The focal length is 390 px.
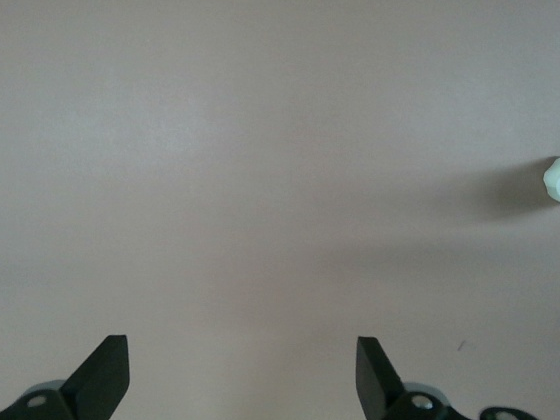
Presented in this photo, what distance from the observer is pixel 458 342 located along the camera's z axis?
63.0 cm

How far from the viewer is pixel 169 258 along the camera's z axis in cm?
60.7

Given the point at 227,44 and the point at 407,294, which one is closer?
the point at 227,44

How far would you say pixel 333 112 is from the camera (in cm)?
58.0

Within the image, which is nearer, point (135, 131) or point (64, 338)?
point (135, 131)

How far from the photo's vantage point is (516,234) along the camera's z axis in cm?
60.7

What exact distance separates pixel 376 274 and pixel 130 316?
40.1cm

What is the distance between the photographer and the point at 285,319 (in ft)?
2.041

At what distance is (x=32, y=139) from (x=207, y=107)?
276mm

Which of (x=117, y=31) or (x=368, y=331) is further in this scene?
(x=368, y=331)

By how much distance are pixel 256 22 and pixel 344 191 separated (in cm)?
28.1

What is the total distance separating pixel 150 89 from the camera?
0.573 m

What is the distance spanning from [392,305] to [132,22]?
0.586 metres

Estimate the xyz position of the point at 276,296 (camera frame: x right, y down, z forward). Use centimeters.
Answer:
(-0.6, 13.8, 61.7)

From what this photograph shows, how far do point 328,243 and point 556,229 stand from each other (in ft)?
1.155

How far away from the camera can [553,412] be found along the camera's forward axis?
2.124 feet

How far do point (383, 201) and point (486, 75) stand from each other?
9.28 inches

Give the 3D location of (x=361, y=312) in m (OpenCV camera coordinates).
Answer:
(0.129, 0.164, 0.621)

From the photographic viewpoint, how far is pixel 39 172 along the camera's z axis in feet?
1.926

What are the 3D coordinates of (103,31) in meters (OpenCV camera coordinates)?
(-0.261, -0.264, 0.561)

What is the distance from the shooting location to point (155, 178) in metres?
0.590
